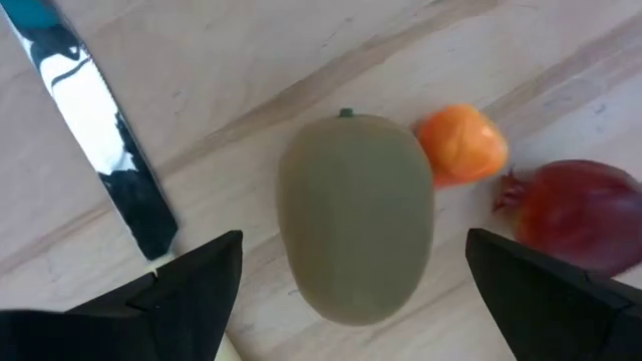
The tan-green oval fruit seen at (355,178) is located 2.9 cm from the end effector's fingertips.
